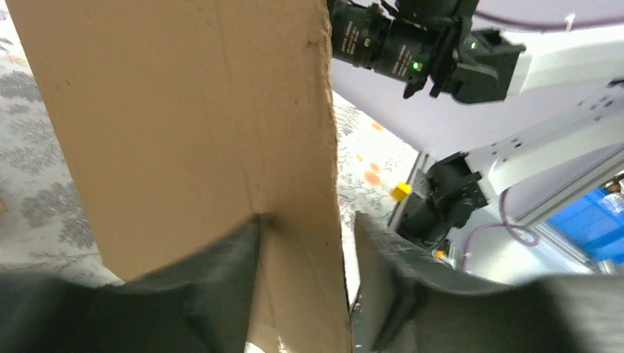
Out of pixel (388, 165) and pixel (461, 266), closest to the camera is pixel (461, 266).
From the look of it, pixel (127, 145) is 6.6 inches from the camera.
Between pixel (43, 20) and pixel (224, 185), the one that comes first in depth is pixel (224, 185).
Looking through the camera, pixel (31, 230) is about 11.5 inches away.
The distance of pixel (388, 165) from pixel (81, 130) is about 22.5 inches.
The distance from the camera to pixel (81, 130) is 7.5 inches.
